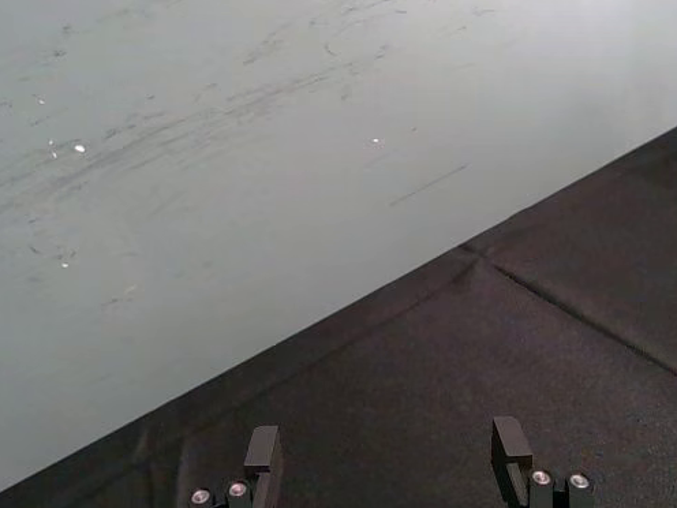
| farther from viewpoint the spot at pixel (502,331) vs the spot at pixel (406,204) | the spot at pixel (406,204) |
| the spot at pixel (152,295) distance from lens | 648 mm |
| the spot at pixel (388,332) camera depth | 495 mm |
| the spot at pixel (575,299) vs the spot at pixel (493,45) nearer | the spot at pixel (575,299) |
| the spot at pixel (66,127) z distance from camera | 578 mm |
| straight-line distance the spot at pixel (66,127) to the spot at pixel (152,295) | 206 mm |
